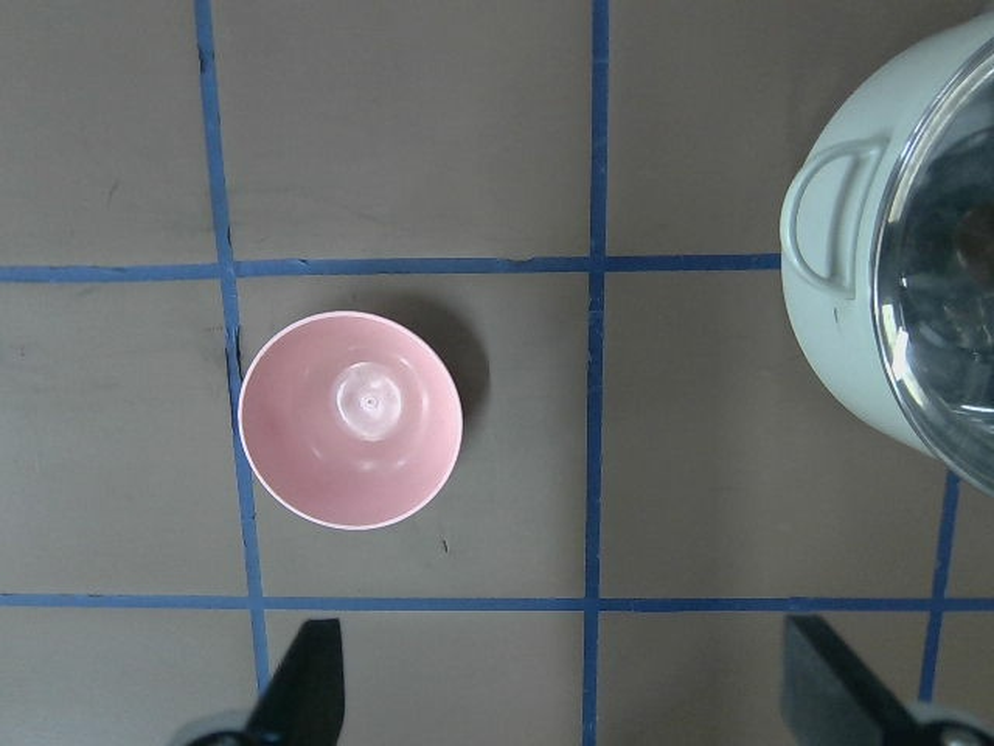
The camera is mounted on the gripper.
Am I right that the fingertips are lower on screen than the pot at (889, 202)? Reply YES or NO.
YES
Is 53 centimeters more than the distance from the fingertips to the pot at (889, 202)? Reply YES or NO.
YES
